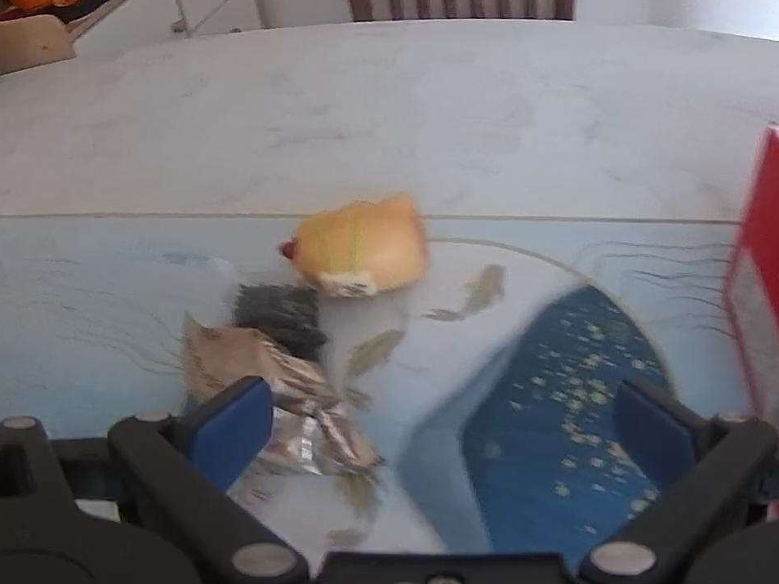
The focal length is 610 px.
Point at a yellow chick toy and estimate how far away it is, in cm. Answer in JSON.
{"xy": [362, 243], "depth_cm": 30.0}
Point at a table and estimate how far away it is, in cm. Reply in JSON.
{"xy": [460, 109], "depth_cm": 46.0}
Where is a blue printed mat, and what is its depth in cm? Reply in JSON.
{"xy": [540, 421], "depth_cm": 26.5}
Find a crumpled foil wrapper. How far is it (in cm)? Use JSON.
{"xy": [288, 403], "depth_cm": 23.8}
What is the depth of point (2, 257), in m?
0.386
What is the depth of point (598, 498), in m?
0.234
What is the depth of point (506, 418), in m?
0.268
